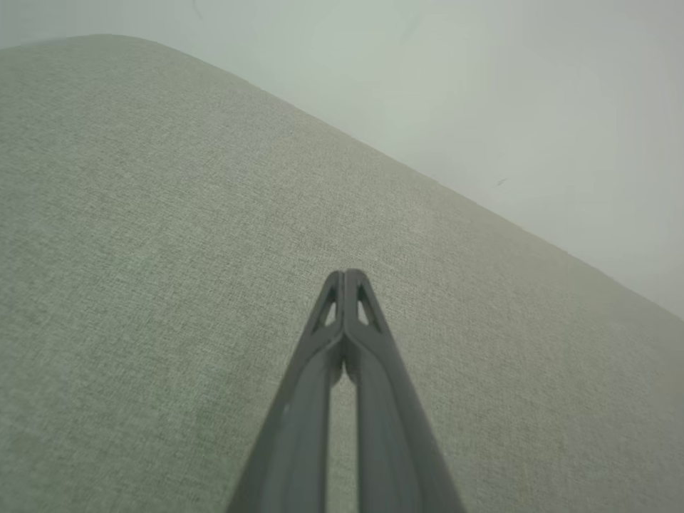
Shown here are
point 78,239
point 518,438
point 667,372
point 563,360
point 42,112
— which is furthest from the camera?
point 667,372

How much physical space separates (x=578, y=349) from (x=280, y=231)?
268 millimetres

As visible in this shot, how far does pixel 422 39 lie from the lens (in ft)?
1.730

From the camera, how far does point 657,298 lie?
2.396 ft

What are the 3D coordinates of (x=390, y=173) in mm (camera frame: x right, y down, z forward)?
(54, -93, 390)

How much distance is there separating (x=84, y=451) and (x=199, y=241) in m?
0.116

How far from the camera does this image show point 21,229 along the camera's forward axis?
0.164 m

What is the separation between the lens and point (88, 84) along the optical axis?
0.275m

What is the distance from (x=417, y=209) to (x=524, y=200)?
0.409 m

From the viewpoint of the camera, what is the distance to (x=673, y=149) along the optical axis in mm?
562

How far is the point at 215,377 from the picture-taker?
156 mm

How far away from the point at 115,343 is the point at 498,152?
63.1cm

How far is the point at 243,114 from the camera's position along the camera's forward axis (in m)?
0.341

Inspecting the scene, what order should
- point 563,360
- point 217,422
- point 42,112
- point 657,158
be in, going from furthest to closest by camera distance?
point 657,158
point 563,360
point 42,112
point 217,422

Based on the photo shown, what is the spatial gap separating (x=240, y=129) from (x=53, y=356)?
23.9cm

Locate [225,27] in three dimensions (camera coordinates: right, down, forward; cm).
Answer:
(-18.4, -36.2, 54.8)

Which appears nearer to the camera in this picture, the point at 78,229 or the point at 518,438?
the point at 78,229

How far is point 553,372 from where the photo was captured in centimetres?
25.2

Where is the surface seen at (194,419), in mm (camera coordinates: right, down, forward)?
(-63, 69, 142)

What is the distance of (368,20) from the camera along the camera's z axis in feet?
1.711

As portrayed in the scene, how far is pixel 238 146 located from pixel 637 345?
0.434 m

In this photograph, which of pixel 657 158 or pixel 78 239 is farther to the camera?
pixel 657 158

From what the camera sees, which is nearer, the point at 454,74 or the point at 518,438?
the point at 518,438
